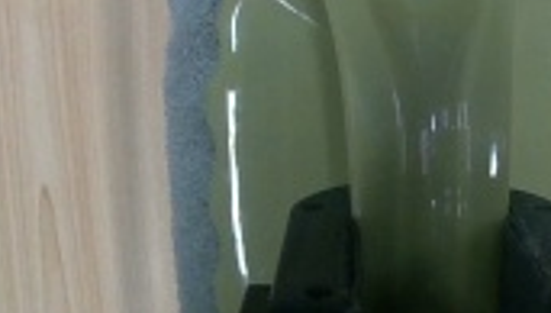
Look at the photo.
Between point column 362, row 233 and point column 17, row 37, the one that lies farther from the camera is point column 17, row 37.
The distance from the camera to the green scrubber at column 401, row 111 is nine centimetres.
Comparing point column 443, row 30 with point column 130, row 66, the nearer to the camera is point column 443, row 30.
